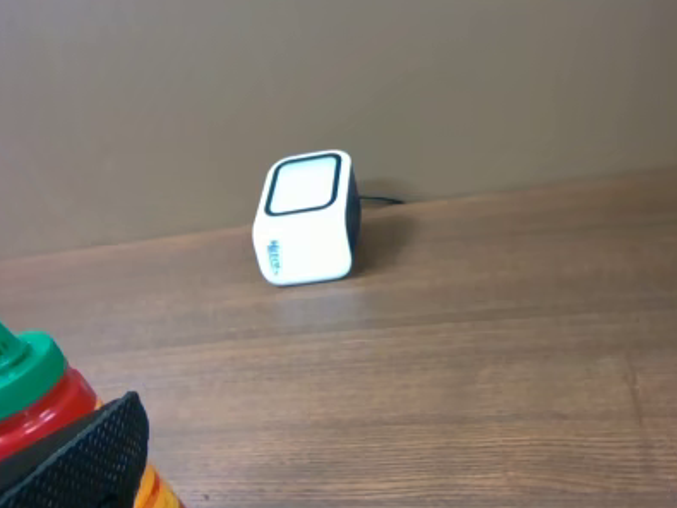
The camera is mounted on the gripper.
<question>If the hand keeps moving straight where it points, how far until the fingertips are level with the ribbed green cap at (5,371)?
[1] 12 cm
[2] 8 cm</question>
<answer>[2]</answer>
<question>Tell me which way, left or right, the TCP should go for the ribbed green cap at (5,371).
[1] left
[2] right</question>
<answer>[1]</answer>
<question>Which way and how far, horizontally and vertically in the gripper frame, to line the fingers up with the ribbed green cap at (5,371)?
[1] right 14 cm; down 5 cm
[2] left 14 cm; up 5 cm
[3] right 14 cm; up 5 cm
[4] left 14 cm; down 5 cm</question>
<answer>[4]</answer>
